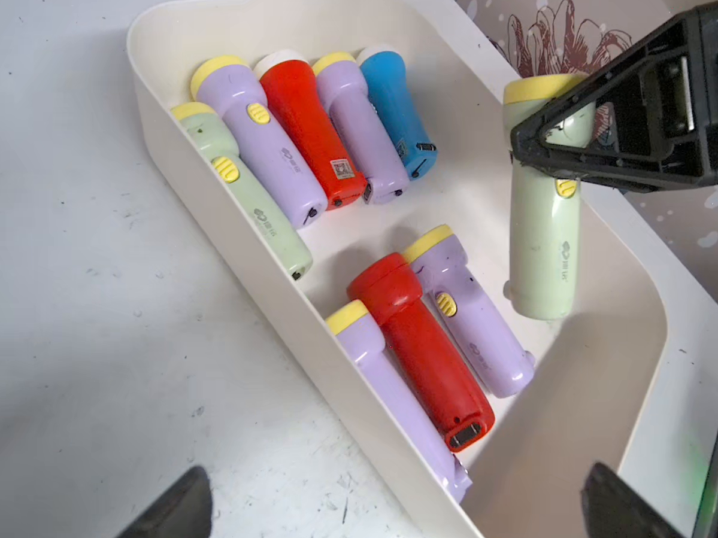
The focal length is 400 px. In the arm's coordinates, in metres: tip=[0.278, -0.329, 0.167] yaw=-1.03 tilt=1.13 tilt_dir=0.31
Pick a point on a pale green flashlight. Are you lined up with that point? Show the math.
Pale green flashlight: at (541, 249)
Spot straight below the gripper: (270, 519)
Offset right in the picture ≈ 0.098 m
Offset up in the picture ≈ 0.109 m
Picture right, in the arm's axes = (cos(yaw), sin(yaw)) = (cos(-1.03), sin(-1.03)) = (0.515, -0.857)
Picture up, in the arm's axes = (-sin(yaw), cos(yaw)) = (0.857, 0.515)
Move = offset right * picture right + offset up * picture up = 0.098 * (0.515, -0.857) + 0.109 * (0.857, 0.515) = (0.144, -0.028) m
Goal = tip + move = (0.278, -0.329) + (0.144, -0.028) = (0.422, -0.357) m
Distance to move = sqrt(0.144^2 + (-0.028)^2) = 0.147 m
Lined up (within 0.02 m)? 0.147 >= 0.02, so no
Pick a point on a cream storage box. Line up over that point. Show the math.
Cream storage box: at (650, 336)
Spot straight below the gripper: (270, 519)
Offset right in the picture ≈ 0.255 m
Offset up in the picture ≈ 0.112 m
Picture right, in the arm's axes = (cos(yaw), sin(yaw)) = (cos(-1.03), sin(-1.03)) = (0.515, -0.857)
Picture up, in the arm's axes = (-sin(yaw), cos(yaw)) = (0.857, 0.515)
Move = offset right * picture right + offset up * picture up = 0.255 * (0.515, -0.857) + 0.112 * (0.857, 0.515) = (0.227, -0.161) m
Goal = tip + move = (0.278, -0.329) + (0.227, -0.161) = (0.505, -0.490) m
Distance to move = sqrt(0.227^2 + (-0.161)^2) = 0.278 m
Lined up before the move (within 0.02 m)? 0.278 >= 0.02, so no
